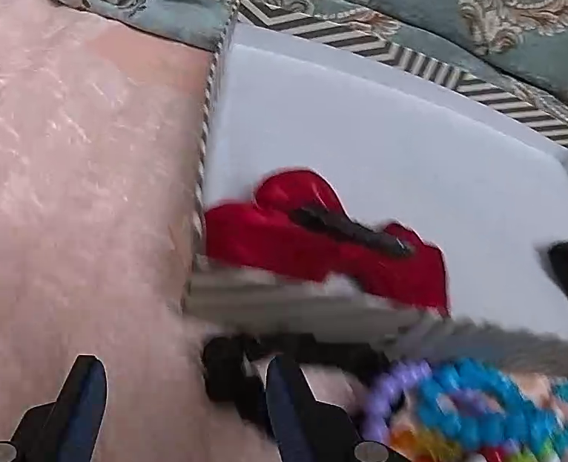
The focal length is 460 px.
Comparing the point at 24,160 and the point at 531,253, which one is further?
the point at 531,253

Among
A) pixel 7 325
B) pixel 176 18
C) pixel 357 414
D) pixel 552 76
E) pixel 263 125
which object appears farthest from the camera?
pixel 552 76

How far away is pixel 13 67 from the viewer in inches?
9.31

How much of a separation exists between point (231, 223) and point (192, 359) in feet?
0.174

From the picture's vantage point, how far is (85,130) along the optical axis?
0.207m

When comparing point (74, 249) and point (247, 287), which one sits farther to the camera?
point (74, 249)

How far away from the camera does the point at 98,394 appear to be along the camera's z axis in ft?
0.319

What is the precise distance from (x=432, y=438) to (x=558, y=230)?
0.723ft

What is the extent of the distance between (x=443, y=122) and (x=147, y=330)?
10.53 inches

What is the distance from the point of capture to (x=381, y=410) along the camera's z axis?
0.482 ft

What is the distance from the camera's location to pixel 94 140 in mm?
207

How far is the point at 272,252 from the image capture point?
172mm

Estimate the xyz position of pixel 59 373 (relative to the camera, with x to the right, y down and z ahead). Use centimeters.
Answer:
(-7.2, 4.7, 13.0)

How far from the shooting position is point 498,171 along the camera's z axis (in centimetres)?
31.1

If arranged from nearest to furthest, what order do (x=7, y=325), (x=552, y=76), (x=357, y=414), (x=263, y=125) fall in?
(x=7, y=325)
(x=357, y=414)
(x=263, y=125)
(x=552, y=76)

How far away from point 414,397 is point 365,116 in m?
0.187

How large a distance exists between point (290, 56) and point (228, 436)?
0.854ft

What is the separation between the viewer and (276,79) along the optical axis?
0.947 ft

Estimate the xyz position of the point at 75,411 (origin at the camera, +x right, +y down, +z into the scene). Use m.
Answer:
(-0.043, 0.038, 0.083)

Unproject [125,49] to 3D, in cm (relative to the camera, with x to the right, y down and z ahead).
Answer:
(-10.1, -12.3, 27.6)

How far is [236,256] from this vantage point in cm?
16.8

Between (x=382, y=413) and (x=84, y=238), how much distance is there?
13.1 cm

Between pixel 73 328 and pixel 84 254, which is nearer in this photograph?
pixel 73 328
